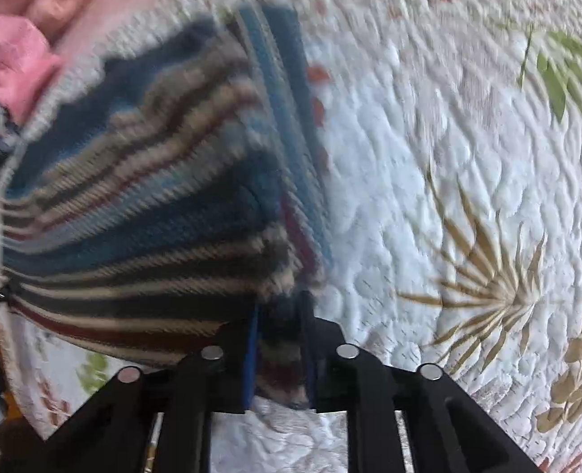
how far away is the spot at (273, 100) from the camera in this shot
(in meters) 0.126 m
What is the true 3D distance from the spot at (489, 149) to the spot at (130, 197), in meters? 0.215 m
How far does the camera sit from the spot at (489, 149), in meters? 0.115 m
